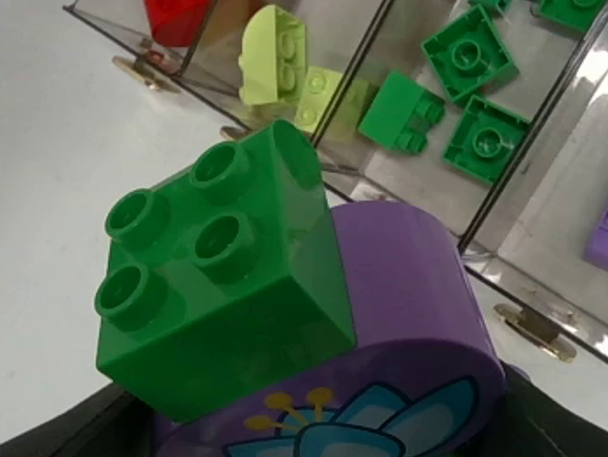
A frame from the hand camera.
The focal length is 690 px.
Let me know the depth of pixel [216, 346]. Measure in cm. Digits only.
9.7
Let me know the depth of pixel [356, 152]. Measure in cm. Digits only.
34.2
Let me know the depth of pixel [61, 68]. Measure in cm. Digits only.
45.6
Let me know the depth of pixel [54, 131]. Measure in cm. Digits only.
45.9
Let me know the depth of pixel [331, 58]. Measure in cm. Digits only.
36.4
Let me know the depth of pixel [331, 323]. Measure in cm. Digits only.
9.6
How far does pixel [227, 35] lie from the point of view of this shot? Measure in cm. Digits only.
35.2
